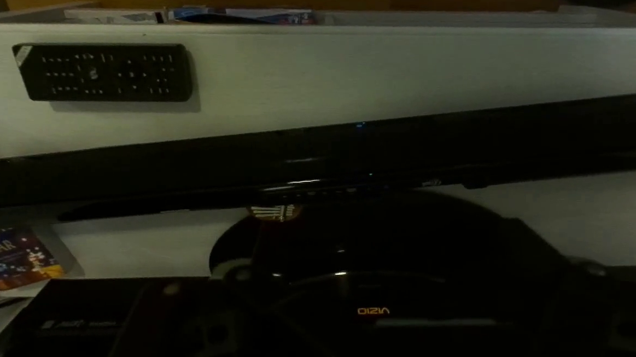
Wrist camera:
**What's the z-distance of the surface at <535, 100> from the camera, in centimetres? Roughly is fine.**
42

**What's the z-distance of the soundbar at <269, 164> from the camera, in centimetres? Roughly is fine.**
39

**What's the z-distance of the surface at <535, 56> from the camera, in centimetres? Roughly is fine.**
40

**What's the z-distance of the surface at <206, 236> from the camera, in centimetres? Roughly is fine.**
53

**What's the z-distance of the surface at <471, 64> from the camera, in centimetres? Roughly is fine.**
40

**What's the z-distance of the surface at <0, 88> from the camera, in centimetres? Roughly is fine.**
43

